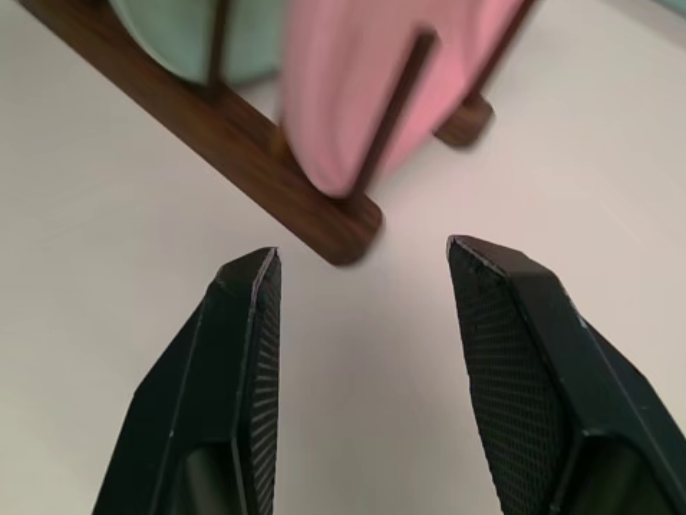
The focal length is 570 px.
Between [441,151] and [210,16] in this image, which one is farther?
[441,151]

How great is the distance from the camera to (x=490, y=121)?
0.27 metres

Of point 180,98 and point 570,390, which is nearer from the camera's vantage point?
point 570,390

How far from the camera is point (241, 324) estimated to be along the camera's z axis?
7.1cm

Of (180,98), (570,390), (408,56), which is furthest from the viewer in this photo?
(180,98)

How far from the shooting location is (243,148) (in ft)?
0.72

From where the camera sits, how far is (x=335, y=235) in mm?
211

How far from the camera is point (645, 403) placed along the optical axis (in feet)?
0.21

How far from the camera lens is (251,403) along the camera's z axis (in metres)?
0.06

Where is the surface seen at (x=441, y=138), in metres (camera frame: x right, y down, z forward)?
(0.048, -0.059, 0.280)

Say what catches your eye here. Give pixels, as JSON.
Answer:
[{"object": "pink plate", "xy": [432, 16]}]

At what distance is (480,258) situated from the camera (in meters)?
0.09

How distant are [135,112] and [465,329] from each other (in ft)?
0.66

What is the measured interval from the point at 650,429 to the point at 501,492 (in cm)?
2.6

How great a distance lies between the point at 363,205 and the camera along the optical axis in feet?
0.71

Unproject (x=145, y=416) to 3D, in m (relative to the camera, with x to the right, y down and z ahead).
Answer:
(-0.022, 0.018, 0.063)

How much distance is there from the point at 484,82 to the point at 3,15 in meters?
0.23

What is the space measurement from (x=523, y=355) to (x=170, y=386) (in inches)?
1.68
